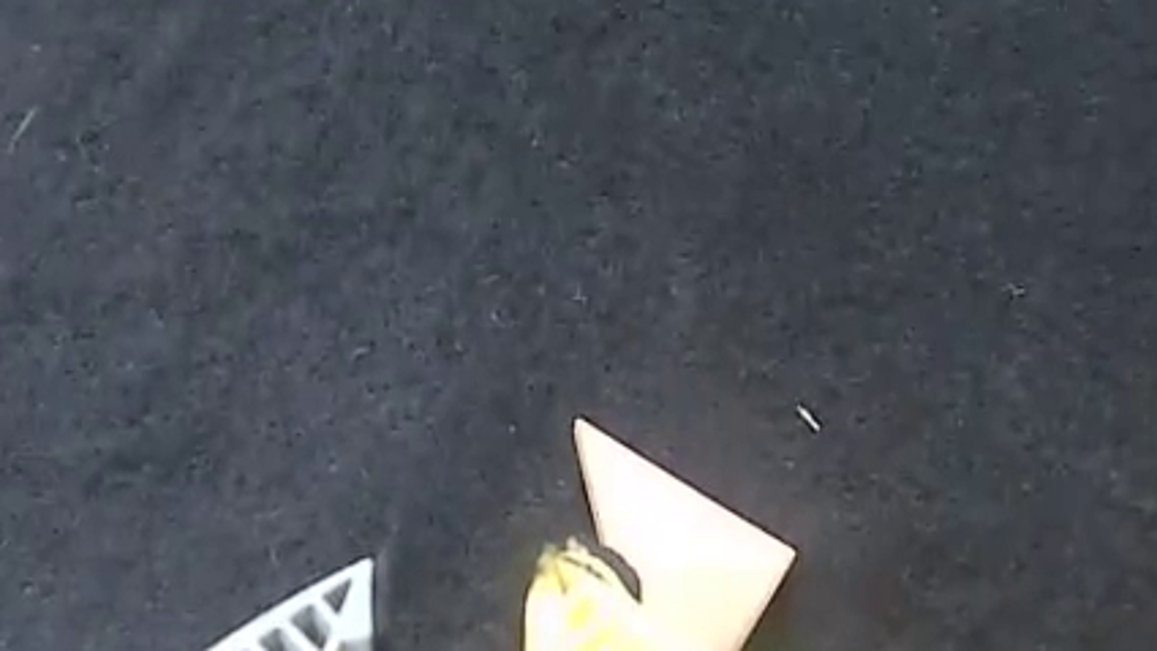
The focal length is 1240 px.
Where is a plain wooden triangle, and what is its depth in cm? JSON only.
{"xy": [711, 567], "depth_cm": 16.4}
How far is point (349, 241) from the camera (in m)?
0.195
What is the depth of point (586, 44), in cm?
21.0
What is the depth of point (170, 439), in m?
0.181
